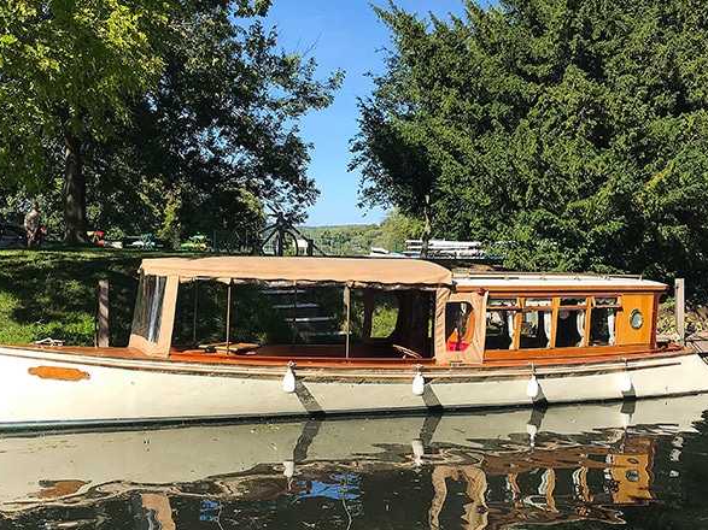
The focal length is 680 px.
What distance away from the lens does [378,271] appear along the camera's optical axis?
1094cm

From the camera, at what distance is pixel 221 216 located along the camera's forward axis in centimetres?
2759

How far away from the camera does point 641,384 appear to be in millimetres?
12780

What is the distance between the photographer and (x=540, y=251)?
18801 millimetres

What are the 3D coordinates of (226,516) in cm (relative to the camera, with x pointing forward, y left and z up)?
(715, 134, -264)

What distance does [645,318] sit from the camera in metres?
13.1

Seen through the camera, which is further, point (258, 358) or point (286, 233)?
point (286, 233)

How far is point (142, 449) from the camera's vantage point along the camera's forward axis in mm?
9121

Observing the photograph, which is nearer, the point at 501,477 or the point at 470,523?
the point at 470,523

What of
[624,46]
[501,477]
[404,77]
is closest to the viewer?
[501,477]

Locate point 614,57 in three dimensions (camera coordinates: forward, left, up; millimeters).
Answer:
(20656, -7865, 6282)

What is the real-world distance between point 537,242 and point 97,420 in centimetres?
1302

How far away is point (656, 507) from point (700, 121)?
16405 mm

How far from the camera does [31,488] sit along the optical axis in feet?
25.2

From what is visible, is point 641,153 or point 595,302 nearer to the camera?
point 595,302

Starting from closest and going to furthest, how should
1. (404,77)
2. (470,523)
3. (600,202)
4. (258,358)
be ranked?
(470,523)
(258,358)
(600,202)
(404,77)

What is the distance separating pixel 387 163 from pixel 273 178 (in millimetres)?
4943

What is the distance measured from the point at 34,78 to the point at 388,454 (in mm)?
8005

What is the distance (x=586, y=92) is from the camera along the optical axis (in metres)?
19.0

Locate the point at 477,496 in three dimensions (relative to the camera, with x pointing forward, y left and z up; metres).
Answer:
(7.91, -1.43, -2.69)

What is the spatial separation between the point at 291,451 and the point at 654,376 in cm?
743

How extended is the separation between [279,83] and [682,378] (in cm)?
1955

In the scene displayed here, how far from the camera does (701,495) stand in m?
8.28
